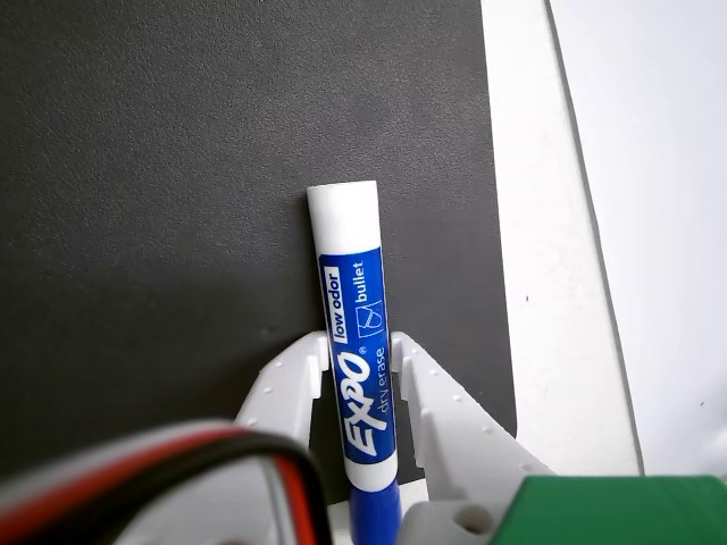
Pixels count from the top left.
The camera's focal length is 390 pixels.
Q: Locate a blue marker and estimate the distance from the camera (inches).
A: [354, 342], 5.2 inches
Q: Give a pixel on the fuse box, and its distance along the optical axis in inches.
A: I can't find the fuse box in this picture.
